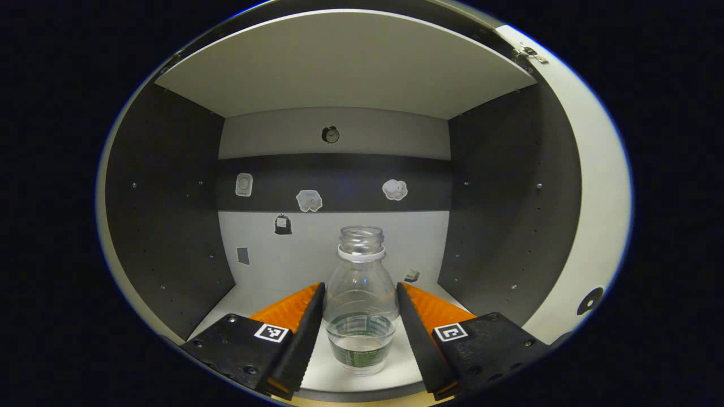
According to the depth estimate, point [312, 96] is 0.24 m from the camera.
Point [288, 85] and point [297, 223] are 0.26 m apart.
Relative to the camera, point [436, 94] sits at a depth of 0.22 m.
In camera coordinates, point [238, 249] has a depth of 0.29 m.
